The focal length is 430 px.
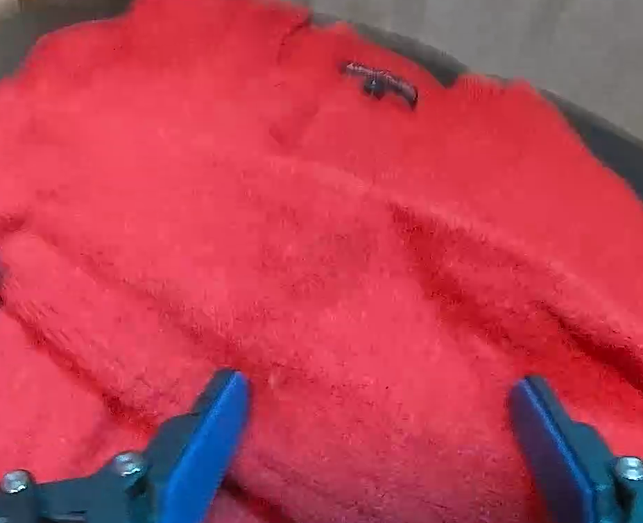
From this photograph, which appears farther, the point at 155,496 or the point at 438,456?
the point at 438,456

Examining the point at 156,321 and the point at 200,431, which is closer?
the point at 200,431

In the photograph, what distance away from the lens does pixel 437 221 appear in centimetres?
12.9

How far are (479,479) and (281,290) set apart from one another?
7.8 cm

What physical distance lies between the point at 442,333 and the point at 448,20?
466 millimetres

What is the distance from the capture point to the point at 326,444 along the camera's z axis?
0.340ft

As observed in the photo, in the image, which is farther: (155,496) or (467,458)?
(467,458)

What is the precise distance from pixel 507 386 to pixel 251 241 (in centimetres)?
9.1

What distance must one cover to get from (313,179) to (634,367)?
122mm

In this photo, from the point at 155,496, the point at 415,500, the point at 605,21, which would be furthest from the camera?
the point at 605,21

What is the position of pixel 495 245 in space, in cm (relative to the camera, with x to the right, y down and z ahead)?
(5.2, -0.5, 12.1)

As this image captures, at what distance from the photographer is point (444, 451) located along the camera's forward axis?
0.332 ft

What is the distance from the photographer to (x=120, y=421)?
0.369 feet

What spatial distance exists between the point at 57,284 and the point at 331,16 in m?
0.547

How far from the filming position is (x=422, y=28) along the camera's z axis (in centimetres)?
47.2

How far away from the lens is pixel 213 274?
0.427 feet

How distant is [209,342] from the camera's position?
0.392ft

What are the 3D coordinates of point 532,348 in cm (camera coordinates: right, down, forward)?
(6.3, 2.7, 11.4)

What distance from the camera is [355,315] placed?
12.4cm

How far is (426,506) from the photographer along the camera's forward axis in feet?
0.308

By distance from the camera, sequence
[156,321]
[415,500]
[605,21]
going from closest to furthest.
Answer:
1. [415,500]
2. [156,321]
3. [605,21]

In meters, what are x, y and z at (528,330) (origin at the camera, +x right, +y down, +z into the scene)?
(0.061, 0.021, 0.115)

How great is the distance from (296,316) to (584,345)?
0.285ft
